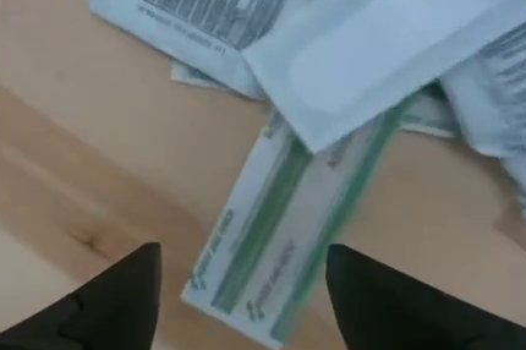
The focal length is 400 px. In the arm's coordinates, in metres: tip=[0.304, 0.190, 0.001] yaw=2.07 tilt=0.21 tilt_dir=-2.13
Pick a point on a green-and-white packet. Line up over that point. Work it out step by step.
Green-and-white packet: pixel (297, 191)
Where the gripper would land: (245, 244)
Error right in the picture: about 0.014 m
Error up in the picture: about 0.016 m
Picture right, in the arm's axes = (cos(yaw), sin(yaw)) = (cos(2.07), sin(2.07)) = (-0.479, 0.878)
Picture up, in the arm's axes = (-sin(yaw), cos(yaw)) = (-0.878, -0.479)
Move = error right * picture right + error up * picture up = 0.014 * (-0.479, 0.878) + 0.016 * (-0.878, -0.479) = (-0.021, 0.005) m
Goal = tip + move = (0.304, 0.190) + (-0.021, 0.005) = (0.283, 0.195) m
Length of the move = sqrt((-0.021)^2 + 0.005^2) = 0.022 m
Lined up already (within 0.02 m)? 0.022 >= 0.02, so no
